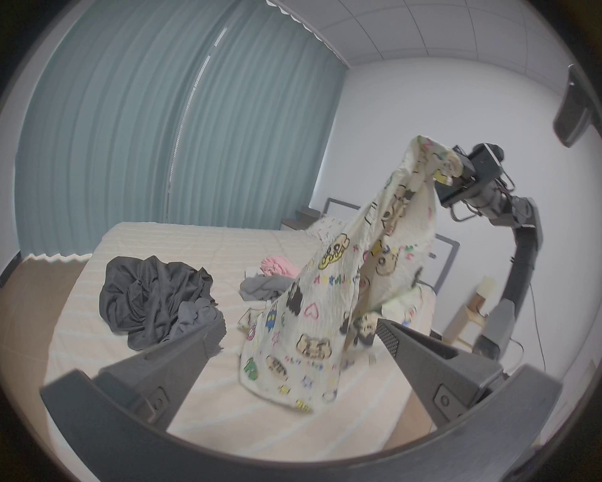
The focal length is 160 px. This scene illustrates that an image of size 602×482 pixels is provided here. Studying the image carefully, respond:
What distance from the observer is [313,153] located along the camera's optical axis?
1938 millimetres

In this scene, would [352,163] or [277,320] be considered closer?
[277,320]

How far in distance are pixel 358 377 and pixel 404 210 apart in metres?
0.450

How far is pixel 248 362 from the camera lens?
279 mm

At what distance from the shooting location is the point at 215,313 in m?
0.395

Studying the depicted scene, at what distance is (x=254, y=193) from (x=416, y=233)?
1.684 metres

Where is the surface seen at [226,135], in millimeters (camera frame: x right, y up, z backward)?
(-656, 936, -1214)

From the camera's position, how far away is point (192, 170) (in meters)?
1.157

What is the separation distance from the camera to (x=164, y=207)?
1.091 metres

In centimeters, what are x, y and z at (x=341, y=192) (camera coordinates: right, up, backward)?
(48.7, 57.6, -185.8)

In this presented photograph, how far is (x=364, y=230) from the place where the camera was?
0.570 feet

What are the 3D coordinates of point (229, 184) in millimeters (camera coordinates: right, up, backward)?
(-676, 539, -1426)

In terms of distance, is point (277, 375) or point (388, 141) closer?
point (277, 375)

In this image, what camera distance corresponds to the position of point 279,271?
569 millimetres

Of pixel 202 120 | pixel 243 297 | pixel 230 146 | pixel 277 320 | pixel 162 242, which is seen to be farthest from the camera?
pixel 230 146

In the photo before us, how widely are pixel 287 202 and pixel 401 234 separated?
191.0 cm

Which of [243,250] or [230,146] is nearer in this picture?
[243,250]

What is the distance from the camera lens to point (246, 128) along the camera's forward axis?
129.8 centimetres

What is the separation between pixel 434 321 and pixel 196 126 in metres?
2.609

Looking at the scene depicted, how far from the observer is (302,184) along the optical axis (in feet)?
6.672

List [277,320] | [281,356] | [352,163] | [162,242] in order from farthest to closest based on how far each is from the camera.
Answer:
[352,163] > [162,242] > [277,320] > [281,356]

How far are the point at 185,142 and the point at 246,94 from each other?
0.705 m

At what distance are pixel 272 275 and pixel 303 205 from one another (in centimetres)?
176.3
